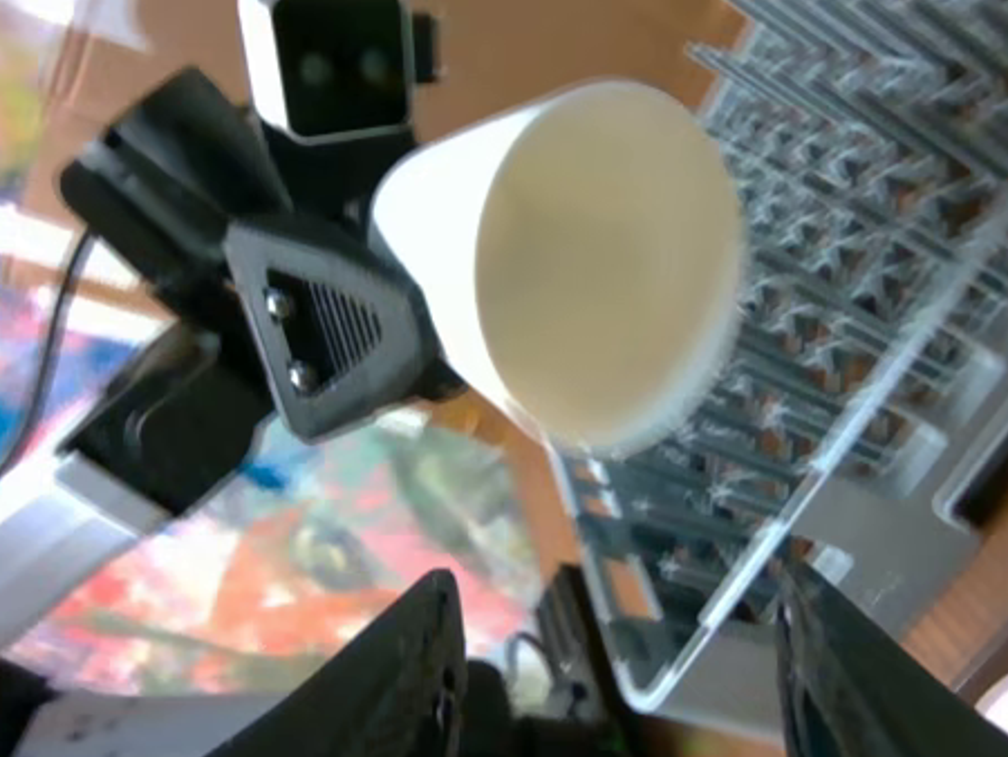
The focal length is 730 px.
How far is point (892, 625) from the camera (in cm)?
35.5
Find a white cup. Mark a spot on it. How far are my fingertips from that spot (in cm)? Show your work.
Where the fingertips would meet: pixel (603, 629), depth ≈ 9.5 cm
White cup: pixel (558, 218), depth ≈ 14.4 cm
Forward = object depth − fingertip depth = 14.4 − 9.5 = 4.9 cm
Right of the fingertips ≈ -0.9 cm
Down from the fingertips ≈ -6.3 cm
Straight-line distance = √(forward² + right² + down²) = √(4.9² + (-0.9)² + (-6.3)²) = 8.0 cm
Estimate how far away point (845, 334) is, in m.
0.447
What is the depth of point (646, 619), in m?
0.426
